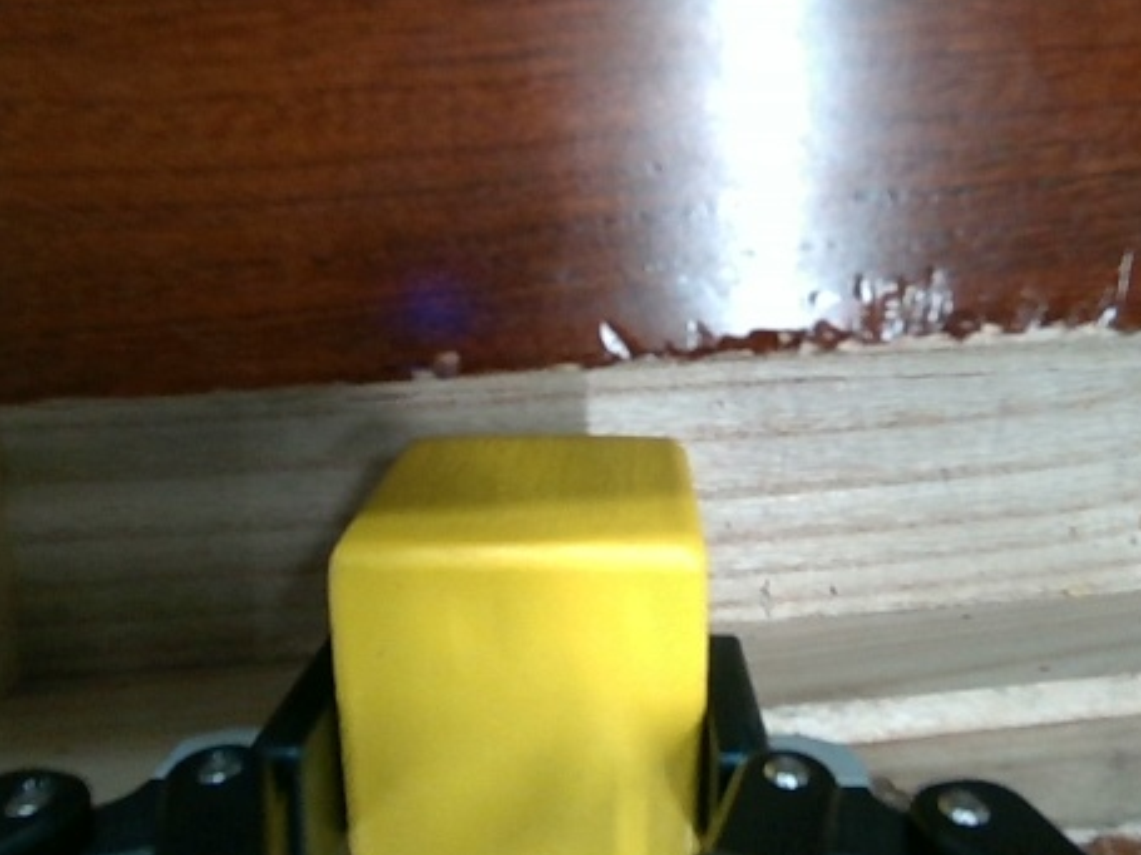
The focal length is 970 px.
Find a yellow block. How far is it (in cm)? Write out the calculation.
Location: (515, 580)
Opposite edges: (334, 655), (705, 655)
Span in pixels = 705 - 334 = 371 px
Actual span ≈ 4.8 cm
Depth = focal length × actual span / span in pixels = 970 × 4.8 / 371 = 12.5 cm
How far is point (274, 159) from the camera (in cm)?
11.4
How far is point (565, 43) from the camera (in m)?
0.118
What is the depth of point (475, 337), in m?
0.118
